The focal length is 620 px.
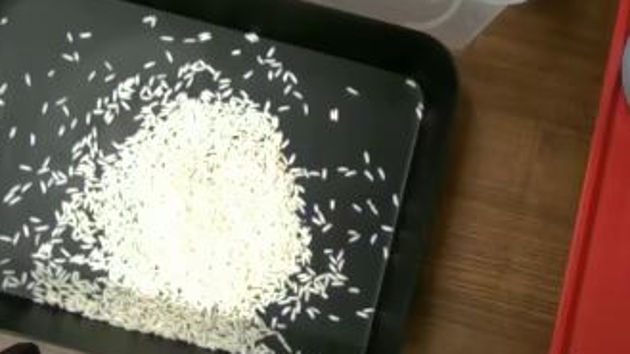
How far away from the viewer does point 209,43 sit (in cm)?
34.5

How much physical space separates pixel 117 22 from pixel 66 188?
3.74 inches

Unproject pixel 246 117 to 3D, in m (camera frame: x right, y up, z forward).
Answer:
(-0.037, 0.032, 0.340)

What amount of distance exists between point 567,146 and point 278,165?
0.162m

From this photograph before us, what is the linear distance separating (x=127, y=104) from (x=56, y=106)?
0.124 feet

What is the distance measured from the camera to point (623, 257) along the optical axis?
1.085 feet

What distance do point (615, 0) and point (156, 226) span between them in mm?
293

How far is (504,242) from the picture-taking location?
334 millimetres

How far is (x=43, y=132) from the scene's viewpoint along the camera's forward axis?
13.36 inches

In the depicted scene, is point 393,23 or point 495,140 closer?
point 393,23

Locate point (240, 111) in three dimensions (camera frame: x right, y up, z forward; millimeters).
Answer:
(-40, 35, 340)

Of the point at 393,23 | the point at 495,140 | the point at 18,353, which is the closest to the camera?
the point at 18,353

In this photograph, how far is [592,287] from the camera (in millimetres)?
328

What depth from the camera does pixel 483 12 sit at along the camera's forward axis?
0.890 feet

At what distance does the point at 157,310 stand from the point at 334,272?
0.302 ft

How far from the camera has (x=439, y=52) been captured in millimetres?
308

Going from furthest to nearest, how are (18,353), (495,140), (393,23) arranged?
(495,140) → (393,23) → (18,353)

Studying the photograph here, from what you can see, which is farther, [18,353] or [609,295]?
[609,295]

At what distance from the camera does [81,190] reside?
33.5 cm

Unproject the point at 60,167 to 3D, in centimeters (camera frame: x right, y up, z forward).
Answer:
(-13.4, 0.5, 33.7)

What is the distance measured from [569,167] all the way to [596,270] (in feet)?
0.191

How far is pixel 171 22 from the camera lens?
1.139ft
